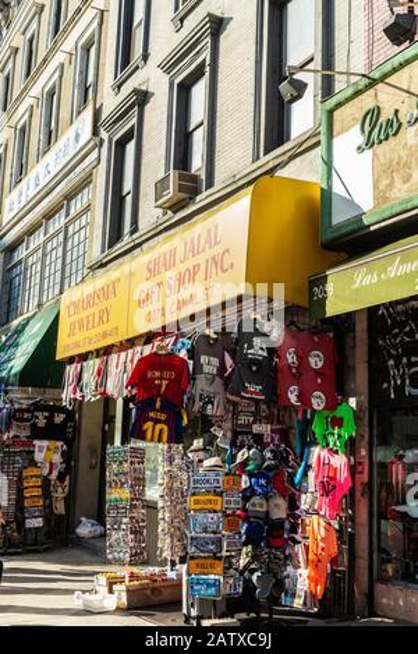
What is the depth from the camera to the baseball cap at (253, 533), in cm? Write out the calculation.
Edges: (255, 519), (255, 547)
Actual size across the line of sight ≈ 27.5 cm
Apparent size = 547 - 519 = 28 px
Focal length ≈ 730 px
Depth = focal length × actual size / apparent size = 730 × 27.5 / 28 = 717.0 cm
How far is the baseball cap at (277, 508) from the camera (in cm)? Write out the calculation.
Edges: (276, 494), (276, 519)
Actual size across the line of sight ≈ 26.2 cm
Apparent size = 519 - 494 = 25 px
Depth = focal length × actual size / apparent size = 730 × 26.2 / 25 = 765.0 cm
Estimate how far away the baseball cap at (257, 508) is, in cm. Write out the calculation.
Edges: (257, 496), (257, 518)
Actual size across the line of sight ≈ 22.5 cm
Apparent size = 518 - 496 = 22 px
Depth = focal length × actual size / apparent size = 730 × 22.5 / 22 = 746.6 cm
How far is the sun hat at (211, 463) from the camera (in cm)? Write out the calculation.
Edges: (201, 466), (223, 464)
Actual size across the line of sight ≈ 22.7 cm
Apparent size = √((223 - 201)² + (466 - 464)²) = 22 px
Depth = focal length × actual size / apparent size = 730 × 22.7 / 22 = 753.2 cm
